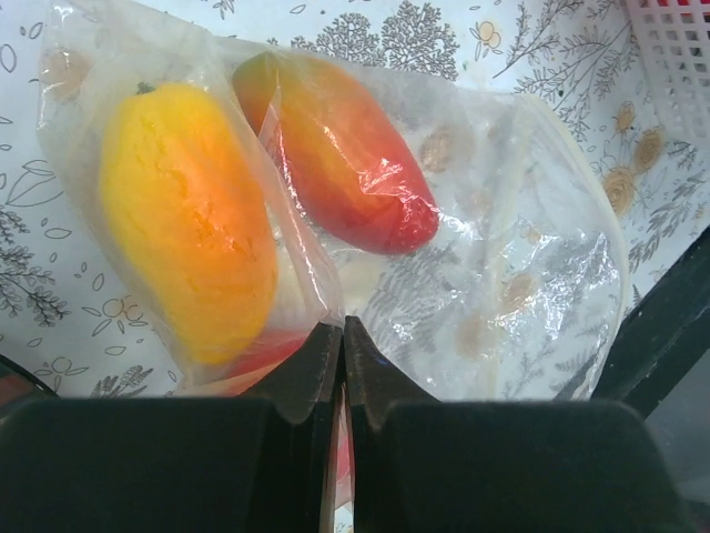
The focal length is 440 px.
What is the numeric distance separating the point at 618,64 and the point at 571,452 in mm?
339

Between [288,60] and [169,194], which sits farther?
[288,60]

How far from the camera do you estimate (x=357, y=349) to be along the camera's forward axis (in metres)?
0.11

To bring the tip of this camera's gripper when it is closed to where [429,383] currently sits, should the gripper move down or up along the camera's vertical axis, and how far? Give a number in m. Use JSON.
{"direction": "down", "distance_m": 0.061}

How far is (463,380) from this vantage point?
0.32 m

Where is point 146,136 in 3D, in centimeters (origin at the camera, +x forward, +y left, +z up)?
(14.5, 6.7, 4.5)

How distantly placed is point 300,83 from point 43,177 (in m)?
0.12

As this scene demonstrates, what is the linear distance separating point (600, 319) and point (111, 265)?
35.8cm

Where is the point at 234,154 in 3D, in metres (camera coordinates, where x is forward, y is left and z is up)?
(0.162, 0.042, 0.043)

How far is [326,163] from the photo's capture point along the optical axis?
0.18m

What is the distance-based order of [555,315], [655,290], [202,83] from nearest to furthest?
1. [202,83]
2. [555,315]
3. [655,290]

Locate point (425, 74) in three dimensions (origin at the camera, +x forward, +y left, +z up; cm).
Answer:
(23.7, -4.3, 10.7)

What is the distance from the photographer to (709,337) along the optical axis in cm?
43.1

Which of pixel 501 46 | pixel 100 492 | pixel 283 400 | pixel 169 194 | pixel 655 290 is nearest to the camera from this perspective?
pixel 100 492

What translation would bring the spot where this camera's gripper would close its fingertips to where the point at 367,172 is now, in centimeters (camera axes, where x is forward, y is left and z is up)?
(3.7, -1.1, 6.0)

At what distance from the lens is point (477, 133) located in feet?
0.85

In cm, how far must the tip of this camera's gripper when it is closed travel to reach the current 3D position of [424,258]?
13.4

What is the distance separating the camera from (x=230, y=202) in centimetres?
16.0

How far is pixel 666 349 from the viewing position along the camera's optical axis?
16.04 inches

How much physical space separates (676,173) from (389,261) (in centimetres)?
25.8

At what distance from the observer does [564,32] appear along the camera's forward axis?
26.3cm

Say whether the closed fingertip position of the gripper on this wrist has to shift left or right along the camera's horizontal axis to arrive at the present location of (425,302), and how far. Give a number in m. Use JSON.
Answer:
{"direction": "right", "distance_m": 0.053}

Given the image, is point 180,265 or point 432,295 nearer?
point 180,265

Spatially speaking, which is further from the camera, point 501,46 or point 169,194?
point 501,46

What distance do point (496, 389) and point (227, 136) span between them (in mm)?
272

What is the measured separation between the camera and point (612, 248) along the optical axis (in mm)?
337

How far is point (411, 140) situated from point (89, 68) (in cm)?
15.8
